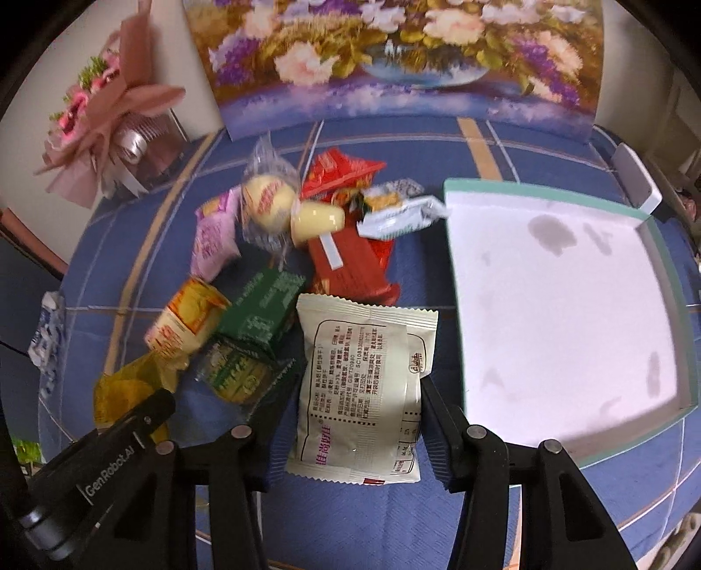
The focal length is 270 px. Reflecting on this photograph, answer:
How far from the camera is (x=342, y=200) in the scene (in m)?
0.212

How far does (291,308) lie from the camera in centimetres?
18.0

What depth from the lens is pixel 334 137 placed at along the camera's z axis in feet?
0.963

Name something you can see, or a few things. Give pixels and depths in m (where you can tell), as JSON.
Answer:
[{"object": "pink wrapped bouquet", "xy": [105, 114]}, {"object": "green box-like pack", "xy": [263, 311], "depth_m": 0.171}, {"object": "flower painting", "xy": [394, 57]}, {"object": "blue tablecloth", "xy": [438, 184]}, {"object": "whole shallow box", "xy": [565, 307], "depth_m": 0.170}, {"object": "flat cream packet", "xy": [364, 386], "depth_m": 0.098}]

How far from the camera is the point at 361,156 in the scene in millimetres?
269

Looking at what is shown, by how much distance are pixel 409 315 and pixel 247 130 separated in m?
0.400

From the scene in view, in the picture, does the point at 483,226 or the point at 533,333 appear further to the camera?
the point at 483,226

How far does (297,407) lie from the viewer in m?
0.098

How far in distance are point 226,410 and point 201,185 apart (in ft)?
1.007

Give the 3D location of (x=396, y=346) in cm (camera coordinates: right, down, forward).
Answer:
(1.6, 1.5, 10.4)

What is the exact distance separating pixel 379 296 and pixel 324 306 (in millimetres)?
56

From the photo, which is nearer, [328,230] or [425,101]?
[328,230]

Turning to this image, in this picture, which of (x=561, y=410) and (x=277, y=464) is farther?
(x=561, y=410)

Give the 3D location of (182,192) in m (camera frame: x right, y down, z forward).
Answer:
(-0.257, -0.173, 0.313)

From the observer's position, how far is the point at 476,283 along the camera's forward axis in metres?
0.190

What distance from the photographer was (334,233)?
18.6 centimetres

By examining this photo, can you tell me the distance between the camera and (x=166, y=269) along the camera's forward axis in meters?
0.256

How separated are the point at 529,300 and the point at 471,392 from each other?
0.283 feet
